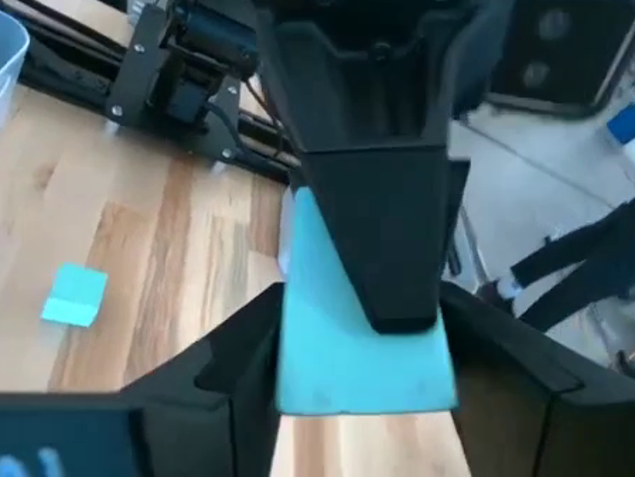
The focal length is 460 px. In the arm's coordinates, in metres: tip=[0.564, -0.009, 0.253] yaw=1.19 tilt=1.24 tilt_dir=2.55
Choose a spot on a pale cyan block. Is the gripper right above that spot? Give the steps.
Pale cyan block: pixel (361, 371)
Going straight down, the gripper lands at: (362, 302)
Error right in the image ≈ -0.009 m
Error up in the image ≈ -0.024 m
Image right, in the arm's axes = (cos(yaw), sin(yaw)) = (cos(1.19), sin(1.19)) = (0.372, 0.928)
Image up, in the arm's axes = (-sin(yaw), cos(yaw)) = (-0.928, 0.372)
Move = error right · image right + error up · image up = -0.009 · (0.372, 0.928) + (-0.024) · (-0.928, 0.372) = (0.019, -0.017) m
Target = tip + move = (0.564, -0.009) + (0.019, -0.017) = (0.583, -0.026) m
Length of the move = √(0.019² + (-0.017)²) = 0.025 m
Lined up (within 0.02 m)? 0.025 ≥ 0.02, so no
